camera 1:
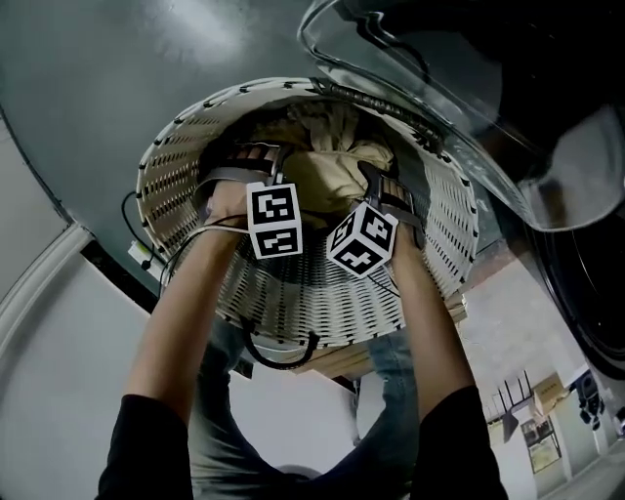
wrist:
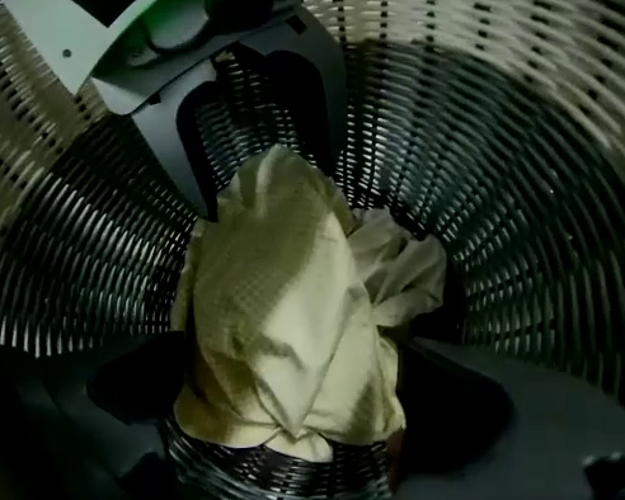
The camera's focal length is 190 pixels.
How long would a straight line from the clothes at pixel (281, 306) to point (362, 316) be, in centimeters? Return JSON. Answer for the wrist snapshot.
{"value_cm": 5.6}
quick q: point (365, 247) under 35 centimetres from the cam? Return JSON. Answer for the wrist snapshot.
{"value": true}
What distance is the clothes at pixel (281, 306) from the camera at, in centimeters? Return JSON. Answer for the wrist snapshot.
{"value_cm": 12.2}
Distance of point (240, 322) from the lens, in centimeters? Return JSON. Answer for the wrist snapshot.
{"value_cm": 12.7}
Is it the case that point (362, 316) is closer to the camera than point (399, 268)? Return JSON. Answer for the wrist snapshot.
{"value": true}
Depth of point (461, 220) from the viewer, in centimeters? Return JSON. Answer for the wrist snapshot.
{"value_cm": 14.5}
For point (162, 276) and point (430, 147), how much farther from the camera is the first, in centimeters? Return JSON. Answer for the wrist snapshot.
{"value_cm": 3.5}
